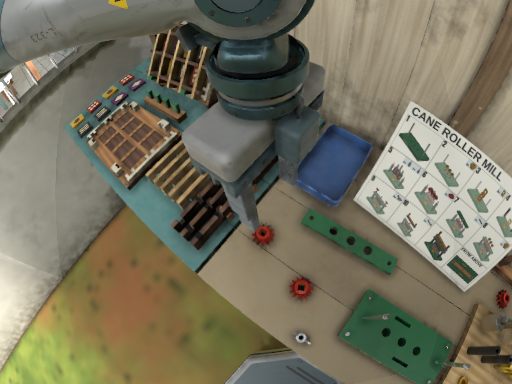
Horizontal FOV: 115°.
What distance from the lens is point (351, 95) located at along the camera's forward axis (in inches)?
26.95

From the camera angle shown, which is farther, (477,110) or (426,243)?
(426,243)

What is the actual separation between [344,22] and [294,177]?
476 mm

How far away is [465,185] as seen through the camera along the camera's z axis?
0.437 meters

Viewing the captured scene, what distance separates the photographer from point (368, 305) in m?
0.503

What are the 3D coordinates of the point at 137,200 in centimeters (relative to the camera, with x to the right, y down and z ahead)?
(-36.1, 2.6, 72.1)

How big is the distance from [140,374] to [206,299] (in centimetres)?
63.9

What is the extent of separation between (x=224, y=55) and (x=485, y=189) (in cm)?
60.1

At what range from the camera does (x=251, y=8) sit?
0.091 meters

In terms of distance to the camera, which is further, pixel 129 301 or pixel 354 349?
pixel 129 301

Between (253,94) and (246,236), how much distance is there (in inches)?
20.91

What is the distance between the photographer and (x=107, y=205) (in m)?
1.529

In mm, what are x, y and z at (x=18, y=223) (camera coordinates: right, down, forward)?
(-1320, 175, 976)

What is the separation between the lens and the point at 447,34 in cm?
35.9

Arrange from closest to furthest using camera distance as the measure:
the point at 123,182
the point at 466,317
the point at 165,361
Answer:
the point at 466,317 < the point at 123,182 < the point at 165,361

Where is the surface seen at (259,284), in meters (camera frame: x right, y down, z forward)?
(0.008, 0.218, 0.576)

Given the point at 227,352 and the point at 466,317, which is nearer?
the point at 466,317

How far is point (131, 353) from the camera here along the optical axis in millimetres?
1172

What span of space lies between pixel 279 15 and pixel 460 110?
599 mm

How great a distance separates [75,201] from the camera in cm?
128.5

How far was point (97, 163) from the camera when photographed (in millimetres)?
817

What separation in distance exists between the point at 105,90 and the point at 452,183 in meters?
1.429

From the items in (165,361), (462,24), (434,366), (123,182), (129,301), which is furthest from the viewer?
(129,301)
